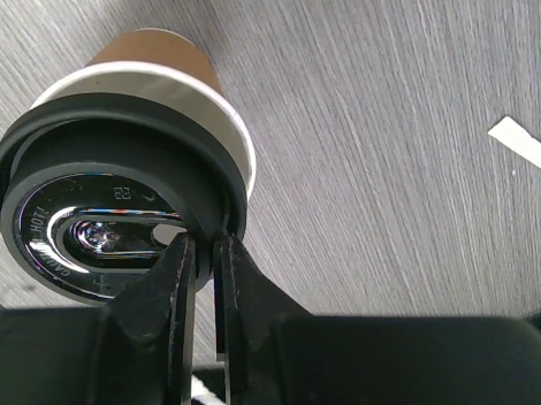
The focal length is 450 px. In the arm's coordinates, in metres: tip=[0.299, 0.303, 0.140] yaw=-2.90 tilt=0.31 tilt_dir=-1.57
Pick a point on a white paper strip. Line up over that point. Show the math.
White paper strip: pixel (509, 132)
Where the gripper would land: (209, 241)
Gap right in the picture: about 0.190 m
Gap up in the picture: about -0.024 m (measured parallel to the ground, though from here the point appears above the landing spot)
Picture right, in the arm's axes = (cos(yaw), sin(yaw)) = (cos(-2.90), sin(-2.90)) = (-0.971, -0.239)
Picture up, in the arm's axes = (-sin(yaw), cos(yaw)) = (0.239, -0.971)
Move = gap right * picture right + gap up * picture up = 0.190 * (-0.971, -0.239) + (-0.024) * (0.239, -0.971) = (-0.190, -0.022) m
Target = tip + move = (0.299, 0.303) + (-0.190, -0.022) = (0.109, 0.281) m
Length of the move = sqrt((-0.190)^2 + (-0.022)^2) = 0.191 m
Lined up to begin with (within 0.02 m)? 0.191 >= 0.02, so no
